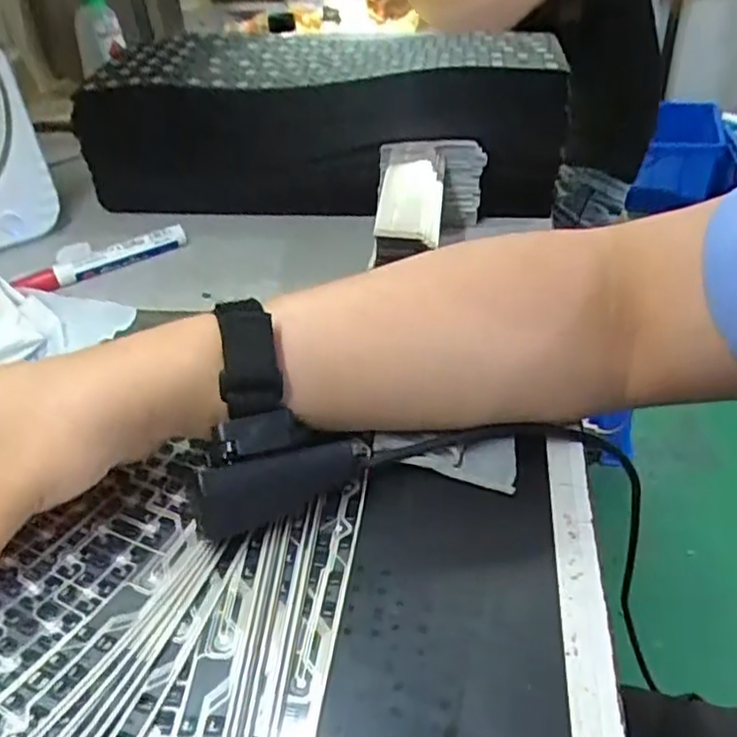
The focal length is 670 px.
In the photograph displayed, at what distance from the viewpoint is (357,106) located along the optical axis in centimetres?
49.3

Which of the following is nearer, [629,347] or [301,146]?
[629,347]

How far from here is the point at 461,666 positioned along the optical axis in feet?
0.822

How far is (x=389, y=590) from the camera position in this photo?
27.8cm

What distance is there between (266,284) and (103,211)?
202mm

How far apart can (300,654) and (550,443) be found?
157 mm

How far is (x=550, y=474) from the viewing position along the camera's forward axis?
325 mm

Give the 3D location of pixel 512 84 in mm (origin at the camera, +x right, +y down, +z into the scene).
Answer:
(106, -210, 498)

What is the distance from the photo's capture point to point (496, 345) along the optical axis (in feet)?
1.011

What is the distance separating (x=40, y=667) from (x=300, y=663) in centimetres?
9.4

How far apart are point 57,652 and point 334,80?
0.416 meters

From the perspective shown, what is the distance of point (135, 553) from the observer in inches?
11.43

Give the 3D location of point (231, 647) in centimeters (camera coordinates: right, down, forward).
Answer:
(-5.2, 10.6, 25.7)

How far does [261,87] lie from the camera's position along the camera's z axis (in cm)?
51.6

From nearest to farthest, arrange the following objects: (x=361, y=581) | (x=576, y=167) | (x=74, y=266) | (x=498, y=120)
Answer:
(x=361, y=581), (x=74, y=266), (x=498, y=120), (x=576, y=167)

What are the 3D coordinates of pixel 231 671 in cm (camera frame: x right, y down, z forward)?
(-5.1, 11.2, 24.9)

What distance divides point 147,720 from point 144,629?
0.111 ft

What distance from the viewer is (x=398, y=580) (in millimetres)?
282

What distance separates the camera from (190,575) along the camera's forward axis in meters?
0.282

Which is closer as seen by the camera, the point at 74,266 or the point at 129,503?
the point at 129,503

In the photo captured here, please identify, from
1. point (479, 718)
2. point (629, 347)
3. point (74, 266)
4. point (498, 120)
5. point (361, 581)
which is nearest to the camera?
point (479, 718)

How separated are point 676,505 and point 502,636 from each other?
41.2cm

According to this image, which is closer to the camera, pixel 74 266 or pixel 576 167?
pixel 74 266
